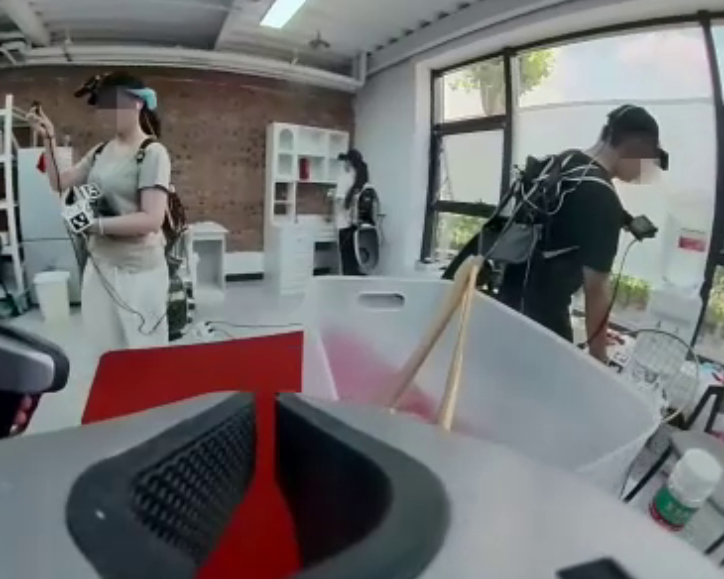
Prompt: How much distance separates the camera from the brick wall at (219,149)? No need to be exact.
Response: 3.1 m

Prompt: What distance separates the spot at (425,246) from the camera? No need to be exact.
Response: 3.9 m

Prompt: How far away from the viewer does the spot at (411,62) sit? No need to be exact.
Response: 3.1 m

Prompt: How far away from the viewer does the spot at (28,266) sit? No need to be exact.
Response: 1.8 m

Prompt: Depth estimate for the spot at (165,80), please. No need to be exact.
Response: 2.5 m

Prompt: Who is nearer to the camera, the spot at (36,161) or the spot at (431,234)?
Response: the spot at (36,161)

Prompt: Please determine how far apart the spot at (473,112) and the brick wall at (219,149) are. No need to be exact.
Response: 3.0 m

